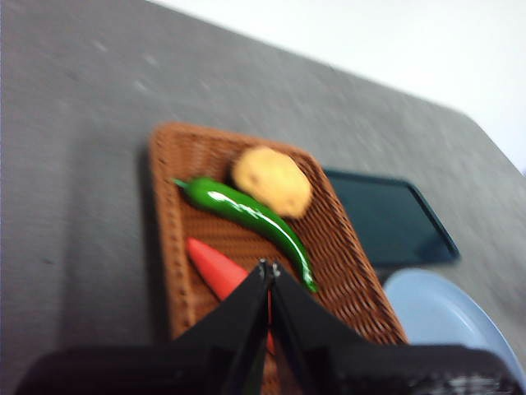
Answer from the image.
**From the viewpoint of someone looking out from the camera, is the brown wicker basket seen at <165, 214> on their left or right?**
left

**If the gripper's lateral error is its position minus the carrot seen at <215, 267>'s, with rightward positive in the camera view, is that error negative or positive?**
positive

